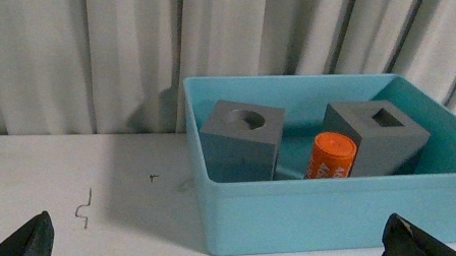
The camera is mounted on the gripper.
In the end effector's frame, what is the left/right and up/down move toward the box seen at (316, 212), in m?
right: 0.128; down: 0.191
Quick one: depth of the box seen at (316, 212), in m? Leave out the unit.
0.388
